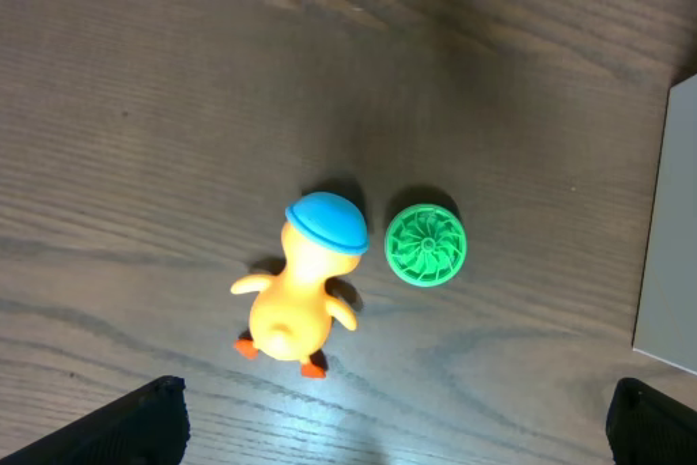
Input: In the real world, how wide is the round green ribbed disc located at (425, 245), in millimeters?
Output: 51 millimeters.
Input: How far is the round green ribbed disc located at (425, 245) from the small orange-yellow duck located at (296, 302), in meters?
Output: 0.085 meters.
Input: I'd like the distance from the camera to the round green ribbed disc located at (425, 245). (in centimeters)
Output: 27.4 centimeters.
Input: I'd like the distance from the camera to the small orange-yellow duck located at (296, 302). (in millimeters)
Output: 260 millimeters.
